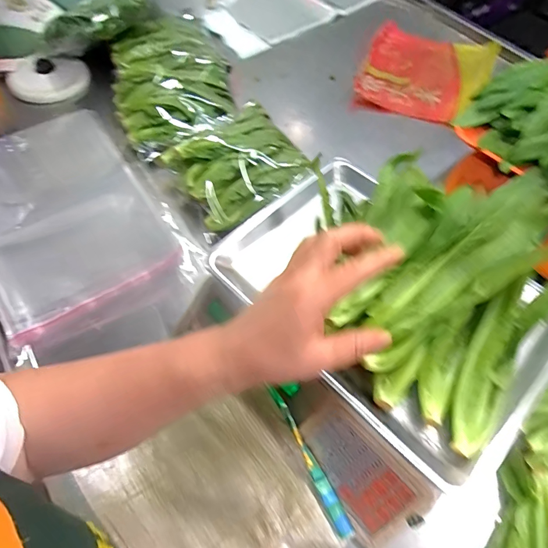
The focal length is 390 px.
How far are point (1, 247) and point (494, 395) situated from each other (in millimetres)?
648

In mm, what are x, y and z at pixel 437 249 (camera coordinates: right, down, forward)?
(155, -23, 369)

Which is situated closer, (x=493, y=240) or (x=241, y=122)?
(x=493, y=240)

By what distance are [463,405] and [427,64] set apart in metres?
0.776

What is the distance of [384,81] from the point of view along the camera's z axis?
794 millimetres

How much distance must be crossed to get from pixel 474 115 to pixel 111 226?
1.842 feet

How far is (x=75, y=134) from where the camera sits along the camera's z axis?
74.0 centimetres

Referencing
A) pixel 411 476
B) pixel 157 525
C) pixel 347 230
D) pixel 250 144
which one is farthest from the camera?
pixel 250 144

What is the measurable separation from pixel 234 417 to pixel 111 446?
0.540 ft

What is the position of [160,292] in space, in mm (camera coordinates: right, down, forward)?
(-156, 25, 538)

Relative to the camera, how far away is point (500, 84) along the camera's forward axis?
0.550 meters

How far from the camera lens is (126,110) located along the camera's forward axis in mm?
674

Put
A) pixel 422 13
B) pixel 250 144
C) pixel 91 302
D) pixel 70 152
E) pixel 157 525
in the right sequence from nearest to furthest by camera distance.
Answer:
pixel 157 525, pixel 91 302, pixel 250 144, pixel 70 152, pixel 422 13

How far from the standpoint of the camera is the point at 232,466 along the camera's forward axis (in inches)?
16.88

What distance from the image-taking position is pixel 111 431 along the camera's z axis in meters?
0.292

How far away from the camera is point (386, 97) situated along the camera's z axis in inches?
30.41

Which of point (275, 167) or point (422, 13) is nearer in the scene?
point (275, 167)

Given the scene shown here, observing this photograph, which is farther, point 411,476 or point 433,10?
point 433,10

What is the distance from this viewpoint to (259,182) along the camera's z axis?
1.937 ft

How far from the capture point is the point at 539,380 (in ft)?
1.230

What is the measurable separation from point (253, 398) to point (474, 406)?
0.221m

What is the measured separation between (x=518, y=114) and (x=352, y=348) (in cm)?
45.5

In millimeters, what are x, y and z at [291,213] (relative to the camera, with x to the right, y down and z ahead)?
(21, -76, 486)
